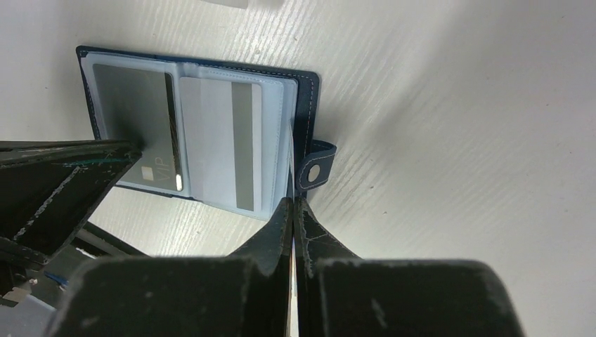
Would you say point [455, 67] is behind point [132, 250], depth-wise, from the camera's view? nope
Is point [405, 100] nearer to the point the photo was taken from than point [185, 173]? yep
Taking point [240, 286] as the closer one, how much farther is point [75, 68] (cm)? 17.3
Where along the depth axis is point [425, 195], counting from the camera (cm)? 19.0
